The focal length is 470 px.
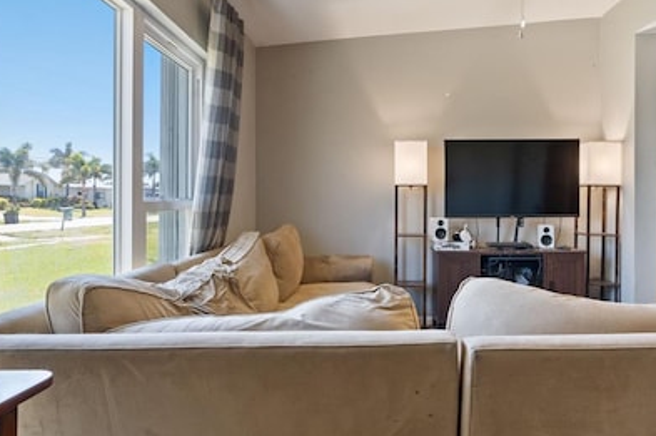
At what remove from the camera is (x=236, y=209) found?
380cm

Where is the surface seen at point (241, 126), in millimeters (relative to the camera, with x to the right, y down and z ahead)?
(-690, -753, 3977)

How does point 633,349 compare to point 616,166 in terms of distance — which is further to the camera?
point 616,166

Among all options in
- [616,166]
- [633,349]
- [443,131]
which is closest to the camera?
[633,349]

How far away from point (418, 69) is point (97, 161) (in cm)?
283

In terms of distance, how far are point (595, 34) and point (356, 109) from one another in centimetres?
218

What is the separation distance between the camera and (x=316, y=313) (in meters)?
1.06

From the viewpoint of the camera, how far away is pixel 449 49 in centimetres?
406

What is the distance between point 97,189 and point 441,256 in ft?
7.91

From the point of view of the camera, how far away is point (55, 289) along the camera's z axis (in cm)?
122

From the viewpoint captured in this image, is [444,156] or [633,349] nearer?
[633,349]

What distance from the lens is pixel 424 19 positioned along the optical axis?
12.5 feet

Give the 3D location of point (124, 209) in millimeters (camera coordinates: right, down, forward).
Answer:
(-973, -37, 2392)

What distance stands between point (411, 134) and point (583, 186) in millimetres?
1509

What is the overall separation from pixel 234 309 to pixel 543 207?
2.83m

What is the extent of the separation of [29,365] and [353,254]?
320 centimetres

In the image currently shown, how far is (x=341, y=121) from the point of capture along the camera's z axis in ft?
13.8

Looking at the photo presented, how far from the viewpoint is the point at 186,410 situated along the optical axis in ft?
3.11

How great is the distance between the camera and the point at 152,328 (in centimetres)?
109

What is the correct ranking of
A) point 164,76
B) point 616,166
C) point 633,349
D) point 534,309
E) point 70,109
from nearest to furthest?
1. point 633,349
2. point 534,309
3. point 70,109
4. point 164,76
5. point 616,166

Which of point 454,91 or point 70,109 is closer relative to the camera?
point 70,109

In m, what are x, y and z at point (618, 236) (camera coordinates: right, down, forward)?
(2.38, 0.15, 3.57)

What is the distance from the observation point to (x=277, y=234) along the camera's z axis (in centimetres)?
329
